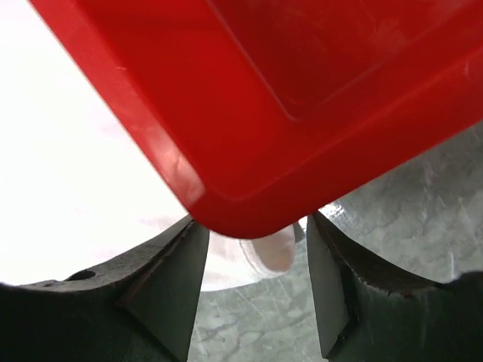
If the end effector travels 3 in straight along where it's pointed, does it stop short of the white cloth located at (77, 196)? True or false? false
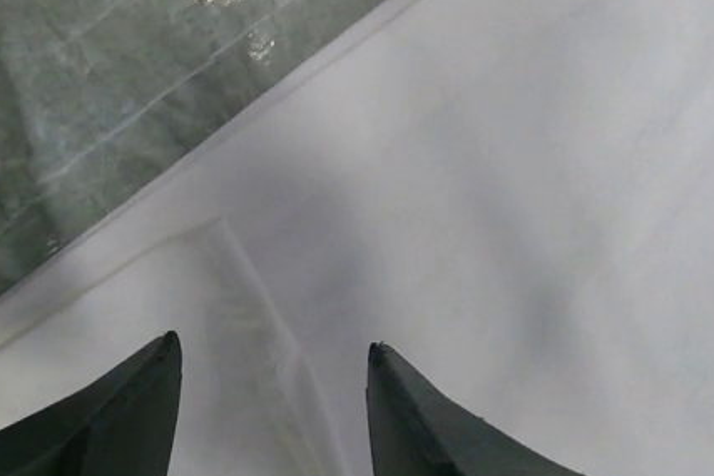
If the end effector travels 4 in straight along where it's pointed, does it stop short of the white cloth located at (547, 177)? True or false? false
